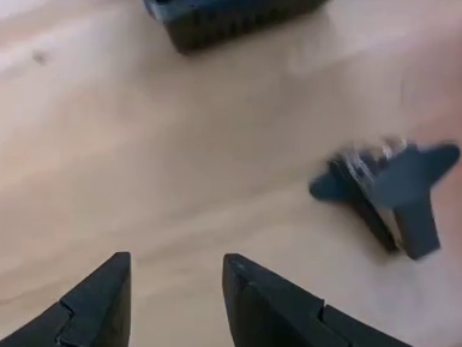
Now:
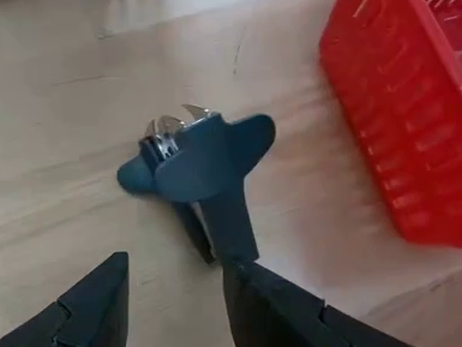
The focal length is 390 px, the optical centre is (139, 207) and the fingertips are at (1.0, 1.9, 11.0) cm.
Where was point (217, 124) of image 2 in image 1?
[414, 153]
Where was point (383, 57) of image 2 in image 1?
out of view
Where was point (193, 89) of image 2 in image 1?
[366, 114]
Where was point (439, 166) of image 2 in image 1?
out of view
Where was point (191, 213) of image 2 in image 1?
[375, 214]
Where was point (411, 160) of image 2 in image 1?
out of view
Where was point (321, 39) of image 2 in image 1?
out of view
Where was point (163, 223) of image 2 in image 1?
[348, 222]
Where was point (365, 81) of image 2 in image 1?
out of view
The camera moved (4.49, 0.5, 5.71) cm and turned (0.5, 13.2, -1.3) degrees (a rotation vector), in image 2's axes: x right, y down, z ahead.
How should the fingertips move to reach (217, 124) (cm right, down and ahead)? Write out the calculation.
Same point in image 1: (414, 153)
Lens distortion: small
Corrected for the turn = (414, 153) rotated by (-0.5, -13.2, 1.3) degrees = (297, 167)
Disparity in x = 297 - 217 = 80 px
Pixels from centre = 297 - 139 = 158 px
Depth = (focal length * move right - pixels from centre * move ahead) / disparity = (390 * 4.49 - 158 * 5.71) / 80 = (1751.1 - 902.18) / 80 = 848.92 / 80 = 10.6 cm
Right of the camera = (x - centre x) * depth / focal length = (217 - 139) * 10.6 / 390 = 2.1 cm
Down from the camera = (y - centre y) * depth / focal length = (124 - 207) * 10.6 / 390 = -2.3 cm
Offset = (right, down, depth) - fingertips = (2.1, -2.3, 10.6) - (1.0, 1.9, 11.0) = (1.1, -4.2, -0.4) cm
Between the fingers? no
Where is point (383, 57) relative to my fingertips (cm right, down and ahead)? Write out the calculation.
Same point in image 1: out of view, so can't triangulate
Estimated depth ≈ 12.1 cm
Right of the camera = (x - centre x) * depth / focal length = (383 - 139) * 12.1 / 390 = 7.6 cm
Down from the camera = (y - centre y) * depth / focal length = (57 - 207) * 12.1 / 390 = -4.7 cm
Offset = (right, down, depth) - fingertips = (7.6, -4.7, 12.1) - (1.0, 1.9, 11.0) = (6.6, -6.6, 1.1) cm
Between the fingers? no
